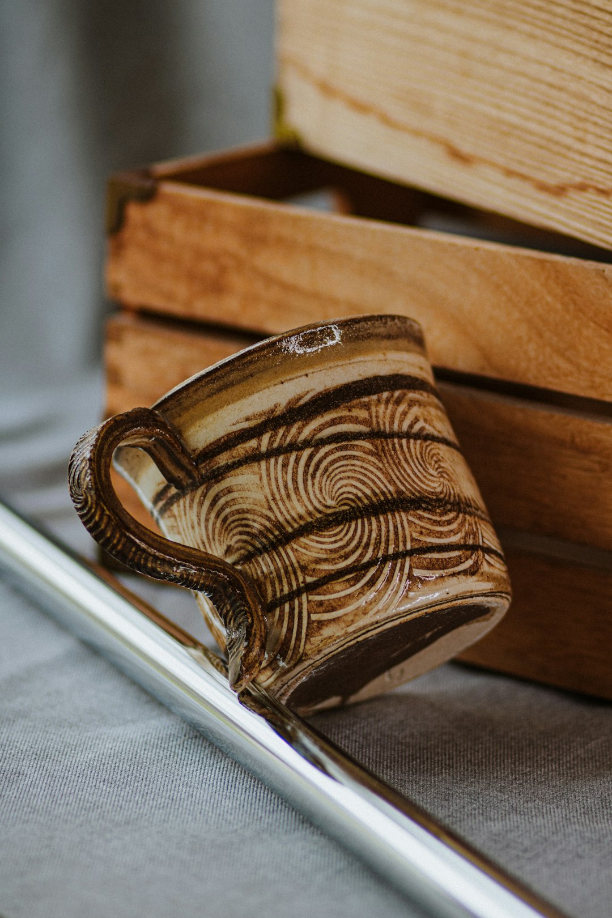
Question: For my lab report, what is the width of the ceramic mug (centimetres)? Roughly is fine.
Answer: It's about 12 centimetres across.

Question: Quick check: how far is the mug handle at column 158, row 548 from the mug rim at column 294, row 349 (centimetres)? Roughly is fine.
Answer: Best guess: 7 centimetres.

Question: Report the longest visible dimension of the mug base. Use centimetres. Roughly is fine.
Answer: close to 8 centimetres

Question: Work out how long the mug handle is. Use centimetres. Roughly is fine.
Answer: My estimate is 9 centimetres.

